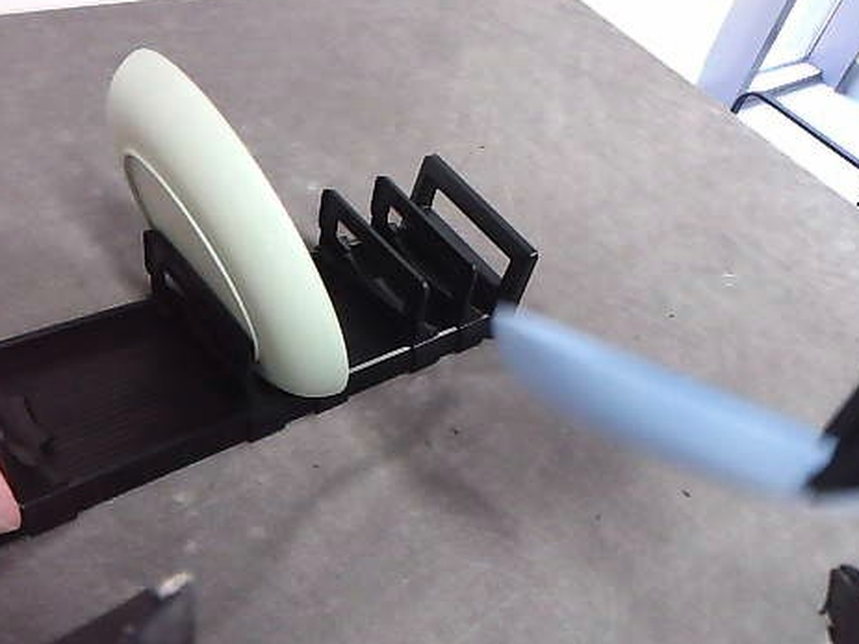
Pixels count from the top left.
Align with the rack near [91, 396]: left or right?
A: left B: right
A

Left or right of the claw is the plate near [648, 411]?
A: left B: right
B

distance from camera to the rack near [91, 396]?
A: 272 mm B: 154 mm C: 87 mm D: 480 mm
D

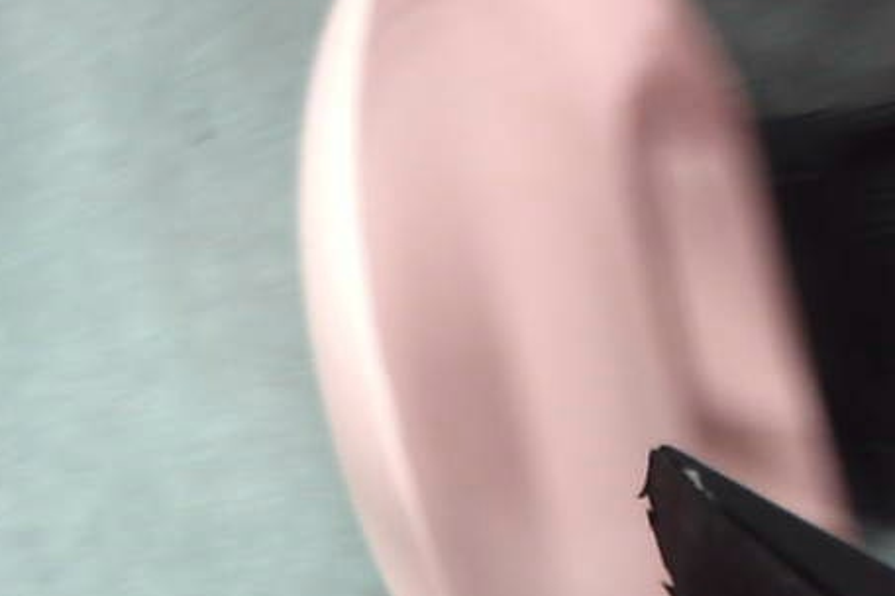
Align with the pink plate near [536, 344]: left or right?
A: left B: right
B

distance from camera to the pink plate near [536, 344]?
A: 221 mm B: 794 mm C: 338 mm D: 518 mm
A

